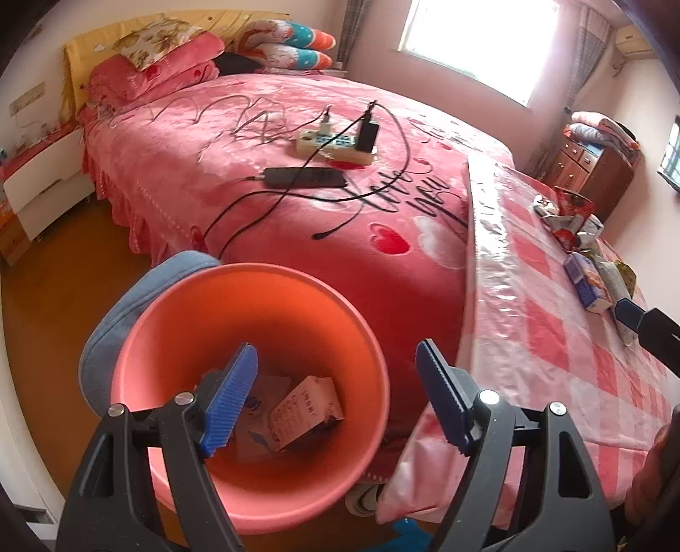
Input: For this image, determine the depth of the spot at (476, 321). Measure in mm. Leave out the unit.
Output: 167
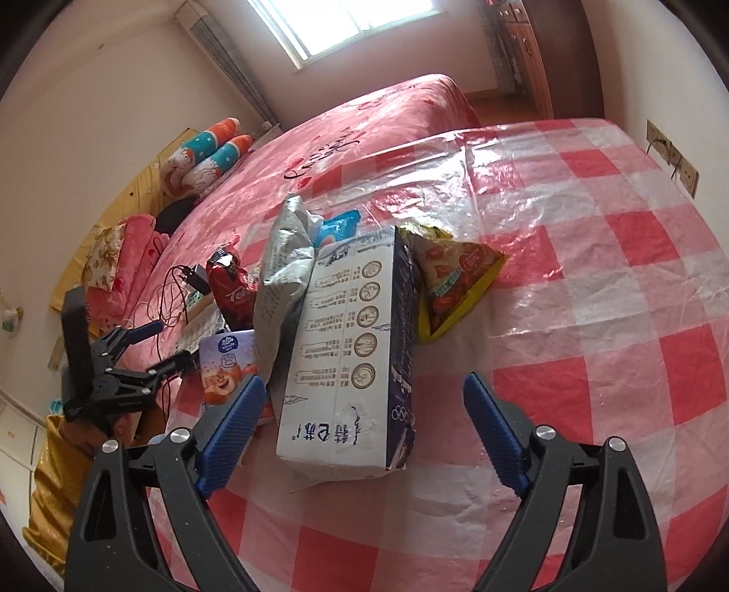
Input: For this image, determine the depth of the spot at (439, 310). Measure in mm. Leave out the unit.
Output: 172
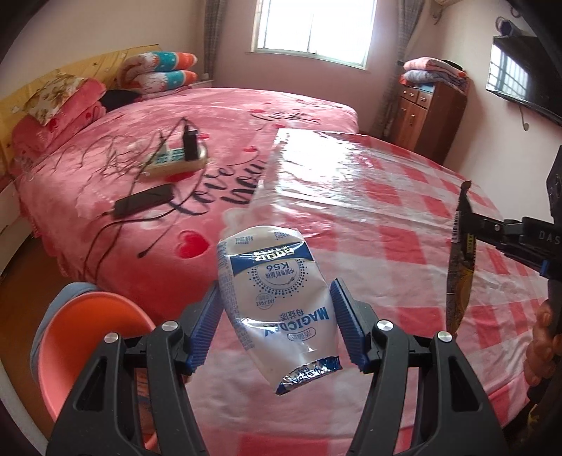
Input: For this image, determine the depth of the spot at (249, 212). Measure in mm. Leave out the unit.
Output: 250
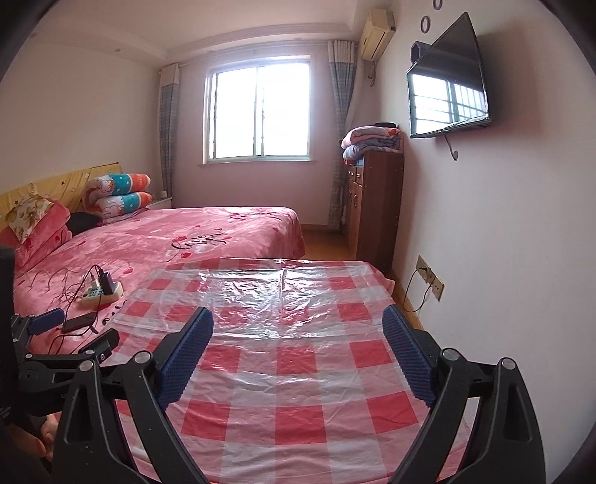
Input: For this image, determine the depth of the spot at (198, 115). Measure in mm. Leave out the unit.
Output: 2482
